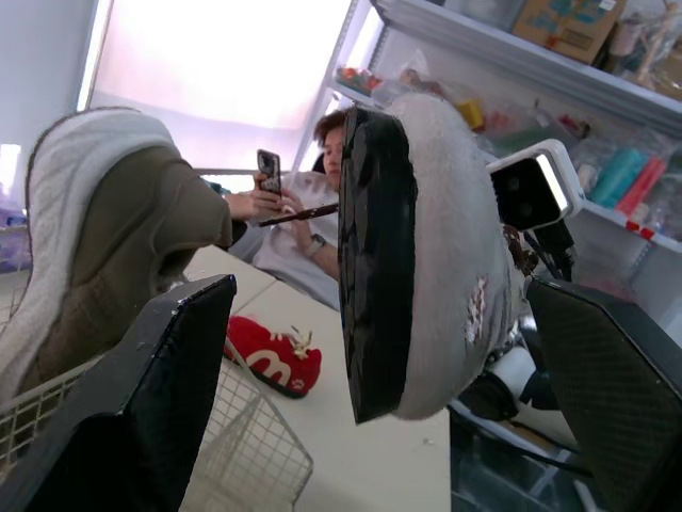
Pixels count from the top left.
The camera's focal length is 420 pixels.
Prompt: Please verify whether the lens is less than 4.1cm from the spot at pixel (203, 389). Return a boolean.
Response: false

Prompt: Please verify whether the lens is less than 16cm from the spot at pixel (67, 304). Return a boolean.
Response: false

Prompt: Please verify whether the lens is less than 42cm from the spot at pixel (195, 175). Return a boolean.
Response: true

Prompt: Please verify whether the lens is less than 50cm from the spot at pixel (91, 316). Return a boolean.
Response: true

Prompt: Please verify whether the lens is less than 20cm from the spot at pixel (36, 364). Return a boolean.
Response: false

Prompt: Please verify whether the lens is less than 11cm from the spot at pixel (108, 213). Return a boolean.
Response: false

